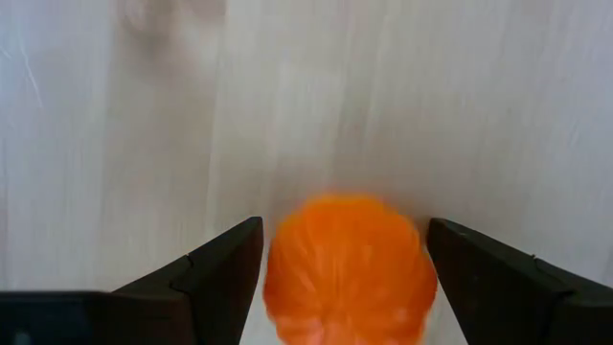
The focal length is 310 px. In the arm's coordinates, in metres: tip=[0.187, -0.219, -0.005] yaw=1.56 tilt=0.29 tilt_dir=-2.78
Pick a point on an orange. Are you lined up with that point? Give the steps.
Orange: pixel (347, 268)
Going straight down, the gripper lands at: (338, 229)
Offset right in the image ~ 0.003 m
Offset up in the image ~ -0.005 m
Image right, in the arm's axes = (cos(yaw), sin(yaw)) = (cos(1.56), sin(1.56)) = (0.011, 1.000)
Image up, in the arm's axes = (-sin(yaw), cos(yaw)) = (-1.000, 0.011)
Move = offset right * image right + offset up * image up = 0.003 * (0.011, 1.000) + (-0.005) * (-1.000, 0.011) = (0.005, 0.003) m
Target = tip + move = (0.187, -0.219) + (0.005, 0.003) = (0.192, -0.216) m
Length of the move = sqrt(0.005**2 + 0.003**2) = 0.006 m
Lined up (within 0.02 m)? 0.006 < 0.02, so yes
